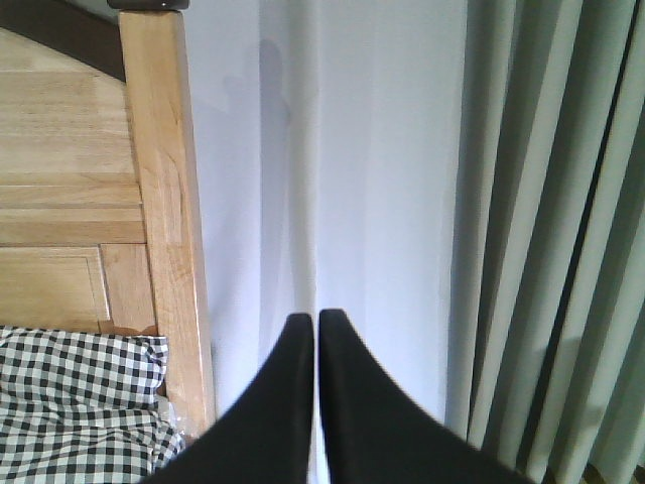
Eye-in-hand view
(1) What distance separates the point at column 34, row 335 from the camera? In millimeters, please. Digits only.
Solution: 708
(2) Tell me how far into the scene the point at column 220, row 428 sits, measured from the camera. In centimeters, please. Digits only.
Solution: 7.2
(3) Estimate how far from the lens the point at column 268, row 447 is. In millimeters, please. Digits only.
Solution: 66
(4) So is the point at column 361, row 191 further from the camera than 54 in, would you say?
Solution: no
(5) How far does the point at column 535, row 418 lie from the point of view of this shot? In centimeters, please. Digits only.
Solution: 107.1
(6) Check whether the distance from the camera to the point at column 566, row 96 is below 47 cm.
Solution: no
